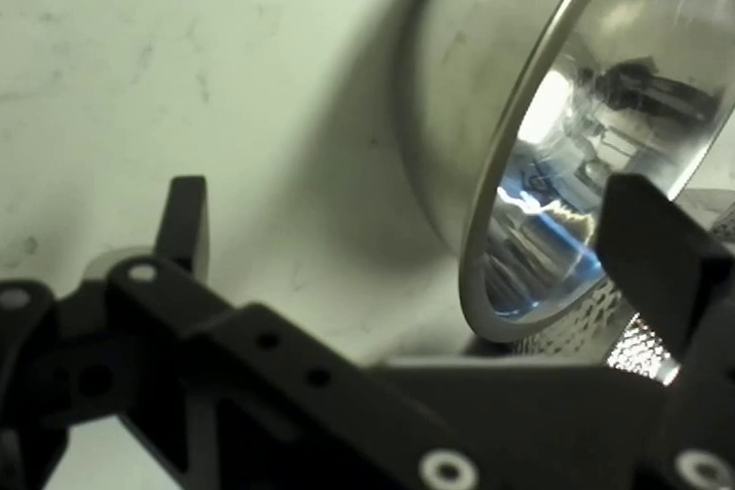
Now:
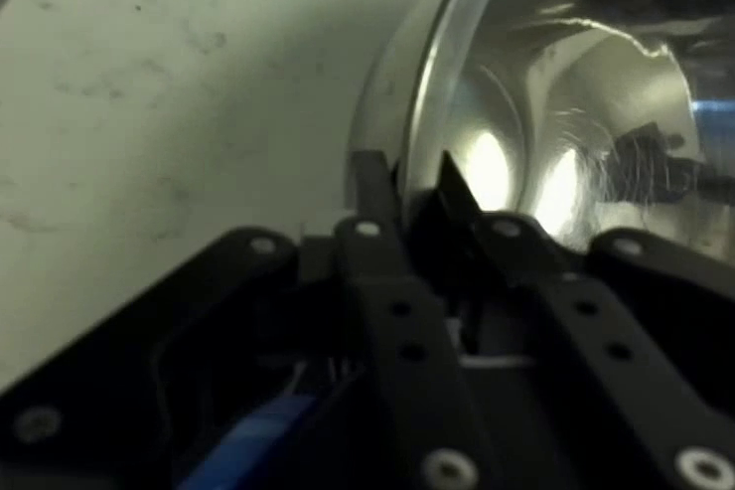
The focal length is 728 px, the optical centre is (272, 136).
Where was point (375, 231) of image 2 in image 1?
on the gripper
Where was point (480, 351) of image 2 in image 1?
on the gripper
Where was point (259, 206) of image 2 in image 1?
hidden
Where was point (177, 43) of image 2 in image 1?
out of view
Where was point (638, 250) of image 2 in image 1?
on the gripper
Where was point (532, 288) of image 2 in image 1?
on the gripper
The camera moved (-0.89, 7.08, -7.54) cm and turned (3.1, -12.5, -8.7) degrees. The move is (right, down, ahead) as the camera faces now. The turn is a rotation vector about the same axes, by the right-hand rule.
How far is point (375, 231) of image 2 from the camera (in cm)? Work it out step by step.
Same point in image 1: it moves with the camera, so can't triangulate
Depth by eye ≈ 12.9 cm
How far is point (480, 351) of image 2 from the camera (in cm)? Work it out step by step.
Same point in image 1: it moves with the camera, so can't triangulate
Depth by eye ≈ 12.7 cm
